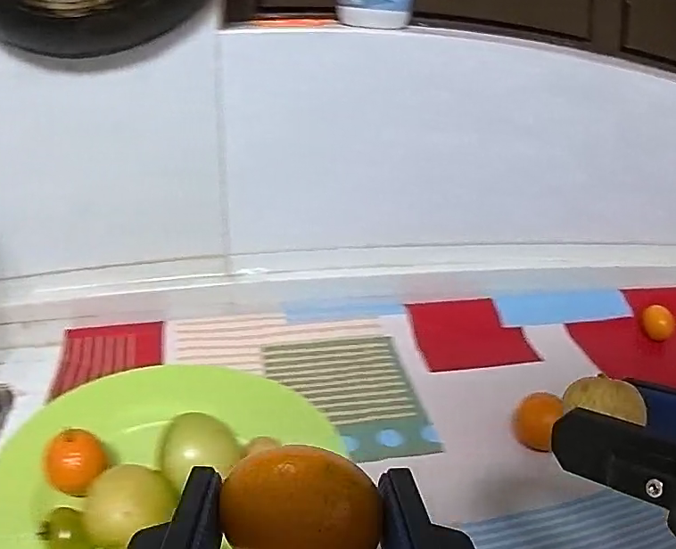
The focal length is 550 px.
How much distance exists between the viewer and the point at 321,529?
0.099m

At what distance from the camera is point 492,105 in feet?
1.446

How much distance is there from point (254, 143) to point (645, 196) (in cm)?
40.1

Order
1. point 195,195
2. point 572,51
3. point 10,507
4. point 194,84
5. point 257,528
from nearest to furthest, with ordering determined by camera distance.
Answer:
point 257,528
point 10,507
point 194,84
point 195,195
point 572,51

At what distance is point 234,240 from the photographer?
0.448 meters

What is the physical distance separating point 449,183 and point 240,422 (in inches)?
10.61

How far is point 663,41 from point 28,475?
2.362 ft

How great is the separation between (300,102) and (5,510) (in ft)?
1.143

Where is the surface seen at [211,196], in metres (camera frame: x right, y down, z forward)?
(-0.100, -0.064, 0.428)

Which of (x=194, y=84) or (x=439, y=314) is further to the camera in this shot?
(x=439, y=314)

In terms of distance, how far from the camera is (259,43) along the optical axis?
1.253ft

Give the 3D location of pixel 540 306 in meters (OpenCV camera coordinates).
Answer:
(0.193, 0.026, 0.497)

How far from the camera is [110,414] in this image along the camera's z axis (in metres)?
0.335

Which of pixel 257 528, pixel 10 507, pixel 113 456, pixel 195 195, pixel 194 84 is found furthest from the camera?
pixel 195 195

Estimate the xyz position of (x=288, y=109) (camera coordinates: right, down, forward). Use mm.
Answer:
(-37, -129, 410)

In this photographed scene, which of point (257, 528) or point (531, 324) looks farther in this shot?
point (531, 324)

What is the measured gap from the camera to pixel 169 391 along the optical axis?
14.07 inches

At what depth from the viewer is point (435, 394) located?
391 millimetres

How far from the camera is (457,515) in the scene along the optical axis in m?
0.288

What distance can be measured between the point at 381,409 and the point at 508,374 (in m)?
0.116

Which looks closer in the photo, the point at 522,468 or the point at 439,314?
the point at 522,468

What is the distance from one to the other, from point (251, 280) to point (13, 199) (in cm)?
21.3

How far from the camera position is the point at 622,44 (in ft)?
1.655
